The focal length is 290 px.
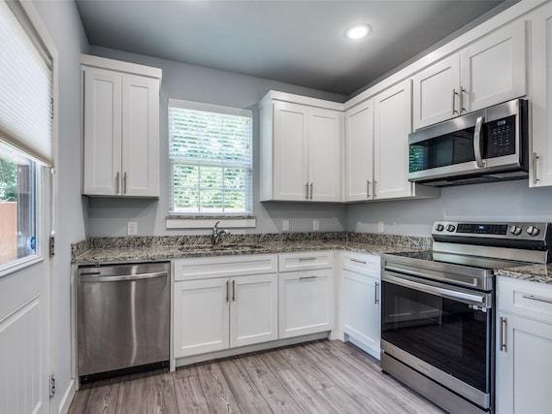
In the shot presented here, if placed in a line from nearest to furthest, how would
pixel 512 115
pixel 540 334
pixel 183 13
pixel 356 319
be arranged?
pixel 540 334 → pixel 512 115 → pixel 183 13 → pixel 356 319

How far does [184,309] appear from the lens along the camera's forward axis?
90.3 inches

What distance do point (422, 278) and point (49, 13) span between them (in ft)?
8.93

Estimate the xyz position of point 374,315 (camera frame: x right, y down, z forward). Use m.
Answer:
(0.81, 0.90, 2.46)

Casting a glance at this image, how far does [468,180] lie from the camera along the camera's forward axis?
2221 millimetres

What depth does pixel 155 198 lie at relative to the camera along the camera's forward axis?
2660 millimetres

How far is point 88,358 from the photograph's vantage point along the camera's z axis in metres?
2.01

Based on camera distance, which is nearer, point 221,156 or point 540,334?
point 540,334

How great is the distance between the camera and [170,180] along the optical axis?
113 inches

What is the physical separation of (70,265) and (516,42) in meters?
3.14

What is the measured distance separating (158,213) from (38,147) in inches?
58.8

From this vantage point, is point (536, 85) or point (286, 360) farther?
point (286, 360)

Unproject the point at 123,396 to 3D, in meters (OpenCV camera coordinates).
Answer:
(-1.03, 1.28, 1.94)

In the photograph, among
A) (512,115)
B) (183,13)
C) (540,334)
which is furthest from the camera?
(183,13)

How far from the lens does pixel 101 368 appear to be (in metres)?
2.05

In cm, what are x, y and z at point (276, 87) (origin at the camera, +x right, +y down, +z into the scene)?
(-1, -137, 337)

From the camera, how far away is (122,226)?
2.63 meters

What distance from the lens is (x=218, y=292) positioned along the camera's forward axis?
7.90ft

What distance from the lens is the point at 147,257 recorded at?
85.2 inches

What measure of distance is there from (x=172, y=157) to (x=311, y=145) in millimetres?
1441

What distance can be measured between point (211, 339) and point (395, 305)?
1.47 metres

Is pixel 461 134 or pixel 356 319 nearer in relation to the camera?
pixel 461 134

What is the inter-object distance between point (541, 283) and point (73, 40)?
3160 mm
